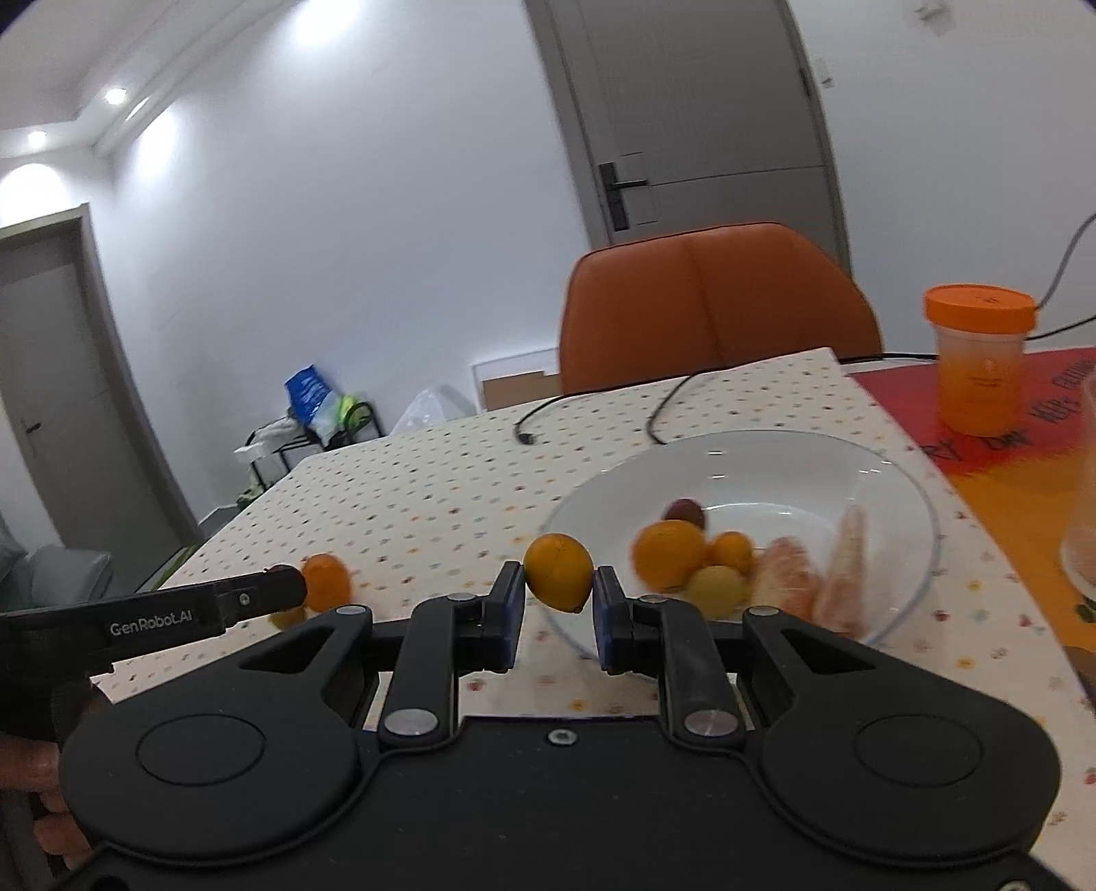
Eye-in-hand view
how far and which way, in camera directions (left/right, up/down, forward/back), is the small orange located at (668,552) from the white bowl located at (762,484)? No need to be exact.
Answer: 3 inches to the left / 1 inch down / 2 inches back
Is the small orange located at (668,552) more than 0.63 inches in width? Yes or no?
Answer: yes
